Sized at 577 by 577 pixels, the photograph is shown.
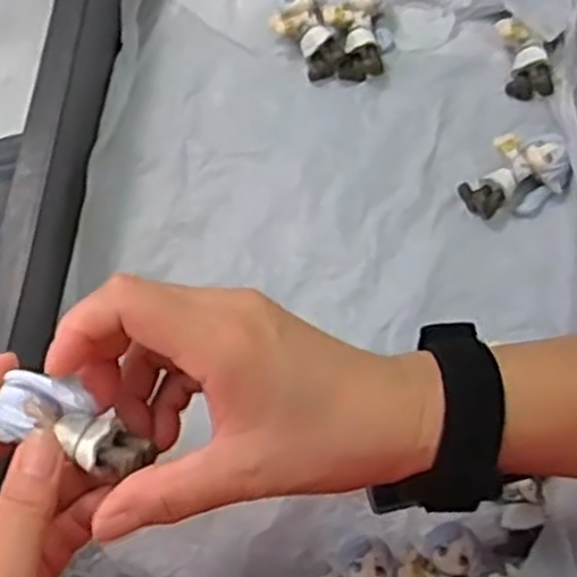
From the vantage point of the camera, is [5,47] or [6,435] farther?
[5,47]

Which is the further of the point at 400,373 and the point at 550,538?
the point at 550,538

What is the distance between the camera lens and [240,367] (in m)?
0.284

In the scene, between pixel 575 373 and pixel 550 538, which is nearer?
pixel 575 373

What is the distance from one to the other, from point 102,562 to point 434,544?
15.7 cm

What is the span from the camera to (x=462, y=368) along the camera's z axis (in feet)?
1.070

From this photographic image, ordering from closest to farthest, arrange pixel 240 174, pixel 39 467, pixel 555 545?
1. pixel 39 467
2. pixel 555 545
3. pixel 240 174

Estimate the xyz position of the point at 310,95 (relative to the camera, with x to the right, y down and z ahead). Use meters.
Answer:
(0.012, -0.112, 0.522)

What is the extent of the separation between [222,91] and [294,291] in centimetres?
13.5

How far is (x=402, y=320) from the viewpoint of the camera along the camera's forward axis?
1.499ft

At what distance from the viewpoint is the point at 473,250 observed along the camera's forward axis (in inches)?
19.29

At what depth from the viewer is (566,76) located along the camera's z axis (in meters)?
0.510

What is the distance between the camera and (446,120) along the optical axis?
52.3cm

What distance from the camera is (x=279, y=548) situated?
1.347ft

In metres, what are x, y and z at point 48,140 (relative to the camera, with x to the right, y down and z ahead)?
(-0.113, -0.069, 0.403)

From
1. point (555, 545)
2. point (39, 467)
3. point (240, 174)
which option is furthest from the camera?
point (240, 174)

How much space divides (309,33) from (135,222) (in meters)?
0.154

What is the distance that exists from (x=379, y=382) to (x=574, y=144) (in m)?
0.240

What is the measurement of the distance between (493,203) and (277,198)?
0.384ft

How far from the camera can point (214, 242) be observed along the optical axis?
0.478 meters

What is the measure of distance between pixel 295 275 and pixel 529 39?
193mm

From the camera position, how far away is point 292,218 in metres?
0.485

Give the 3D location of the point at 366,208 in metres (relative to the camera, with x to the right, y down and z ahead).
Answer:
(0.042, -0.043, 0.491)
